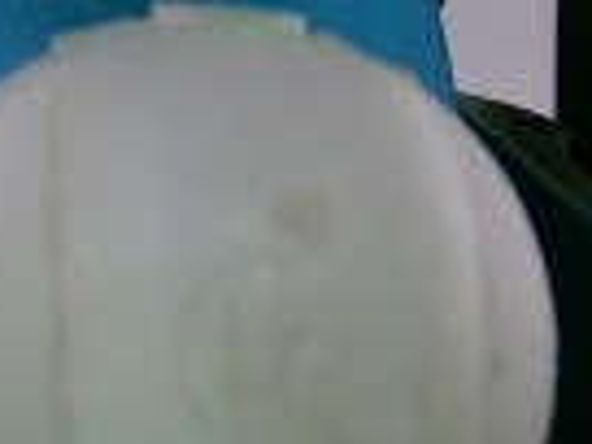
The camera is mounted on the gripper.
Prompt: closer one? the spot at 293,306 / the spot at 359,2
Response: the spot at 293,306

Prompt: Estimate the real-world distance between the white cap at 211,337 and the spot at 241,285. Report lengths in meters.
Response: 0.003m

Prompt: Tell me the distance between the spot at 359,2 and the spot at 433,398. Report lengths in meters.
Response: 0.033m

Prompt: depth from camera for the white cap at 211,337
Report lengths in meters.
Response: 0.052m

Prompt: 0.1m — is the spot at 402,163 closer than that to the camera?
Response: yes

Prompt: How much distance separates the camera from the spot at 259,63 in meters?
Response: 0.061m

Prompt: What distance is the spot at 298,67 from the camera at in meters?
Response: 0.061m

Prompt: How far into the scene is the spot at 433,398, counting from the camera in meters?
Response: 0.055m

